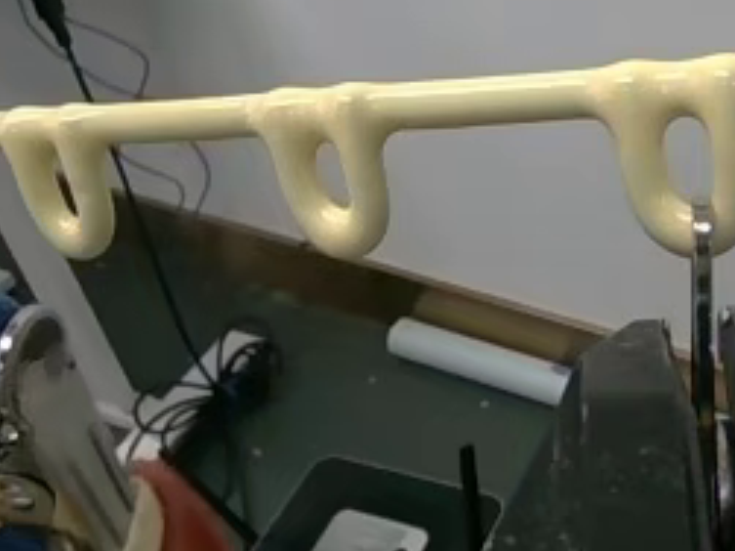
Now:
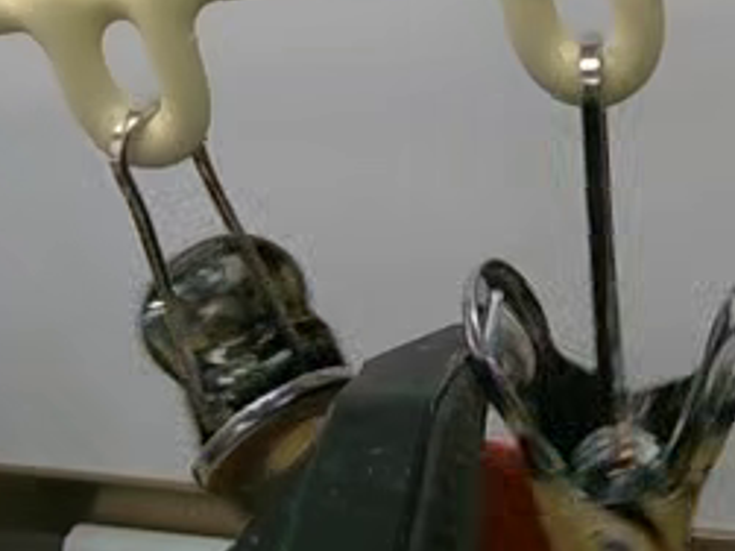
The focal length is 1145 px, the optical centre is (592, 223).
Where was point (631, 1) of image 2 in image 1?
moved
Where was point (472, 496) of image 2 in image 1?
on the gripper
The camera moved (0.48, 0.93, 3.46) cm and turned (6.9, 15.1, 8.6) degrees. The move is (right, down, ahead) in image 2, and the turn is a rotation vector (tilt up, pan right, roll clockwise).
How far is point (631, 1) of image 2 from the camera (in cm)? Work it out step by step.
Match in image 1: it moved, so can't triangulate
Estimated depth ≈ 12.7 cm
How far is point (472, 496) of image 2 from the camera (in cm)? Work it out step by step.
Match in image 1: it moves with the camera, so can't triangulate
Estimated depth ≈ 9.0 cm
